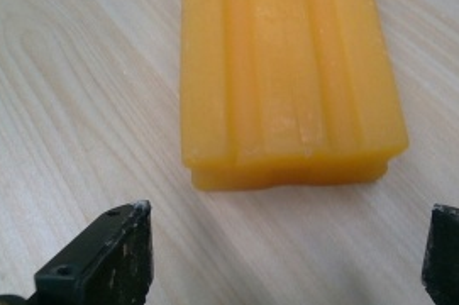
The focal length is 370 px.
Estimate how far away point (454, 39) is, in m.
0.17
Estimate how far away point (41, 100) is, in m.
0.16
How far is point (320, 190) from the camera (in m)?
0.14
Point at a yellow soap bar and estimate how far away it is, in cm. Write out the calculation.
Position in the image: (290, 112)
Endpoints: (182, 90), (395, 90)
Size in the image = 395 - 182 = 213 px
Real size ≈ 7.1 cm
Distance from the camera = focal length * real size / size in the image = 370 * 7.1 / 213 = 12.3 cm
